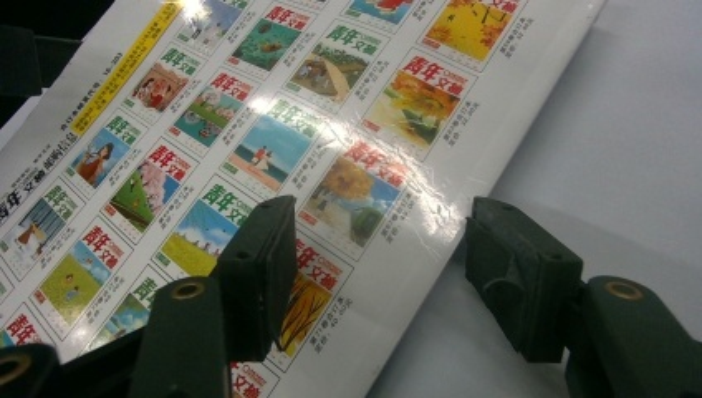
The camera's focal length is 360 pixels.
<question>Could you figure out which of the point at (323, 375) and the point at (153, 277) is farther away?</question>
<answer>The point at (153, 277).</answer>
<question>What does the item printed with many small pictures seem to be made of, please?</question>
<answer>Glossy printed paper</answer>
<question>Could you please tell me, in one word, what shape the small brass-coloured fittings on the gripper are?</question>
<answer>Round</answer>
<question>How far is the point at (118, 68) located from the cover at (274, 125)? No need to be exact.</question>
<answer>4 inches.</answer>
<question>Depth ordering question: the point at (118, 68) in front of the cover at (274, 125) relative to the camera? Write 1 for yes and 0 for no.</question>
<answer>0</answer>
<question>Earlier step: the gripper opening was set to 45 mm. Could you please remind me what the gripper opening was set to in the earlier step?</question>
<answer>The gripper opening was set to 45 mm.</answer>
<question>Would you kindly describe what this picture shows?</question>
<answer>A dark robot gripper is positioned over the edge of a glossy magazine printed with rows of small colourful cover pictures, resting on a pale surface.</answer>
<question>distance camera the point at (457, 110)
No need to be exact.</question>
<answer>4 inches.</answer>
